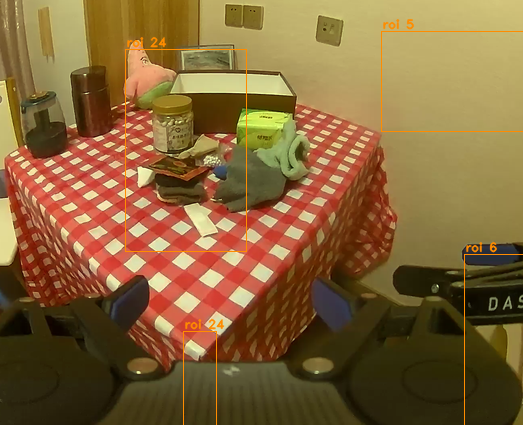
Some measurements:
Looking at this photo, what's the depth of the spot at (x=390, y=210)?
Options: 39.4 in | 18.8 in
39.4 in
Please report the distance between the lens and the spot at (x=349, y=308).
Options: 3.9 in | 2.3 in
3.9 in
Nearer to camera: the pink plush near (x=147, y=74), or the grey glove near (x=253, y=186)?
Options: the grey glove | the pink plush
the grey glove
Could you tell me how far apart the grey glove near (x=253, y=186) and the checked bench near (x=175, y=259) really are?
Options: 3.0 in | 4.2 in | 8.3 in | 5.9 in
8.3 in
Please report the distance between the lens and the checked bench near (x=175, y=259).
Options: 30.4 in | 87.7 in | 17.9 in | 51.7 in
17.9 in
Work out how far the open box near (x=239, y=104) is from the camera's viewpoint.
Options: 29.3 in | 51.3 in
29.3 in
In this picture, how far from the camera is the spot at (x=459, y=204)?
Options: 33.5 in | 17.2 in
33.5 in
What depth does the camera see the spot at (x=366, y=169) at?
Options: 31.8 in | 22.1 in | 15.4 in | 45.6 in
31.8 in
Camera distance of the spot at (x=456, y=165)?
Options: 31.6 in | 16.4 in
31.6 in
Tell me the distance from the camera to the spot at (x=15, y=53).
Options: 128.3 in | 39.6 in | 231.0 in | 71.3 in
39.6 in
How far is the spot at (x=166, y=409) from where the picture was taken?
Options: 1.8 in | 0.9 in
1.8 in
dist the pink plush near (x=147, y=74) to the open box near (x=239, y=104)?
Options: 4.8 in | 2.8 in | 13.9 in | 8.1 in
13.9 in
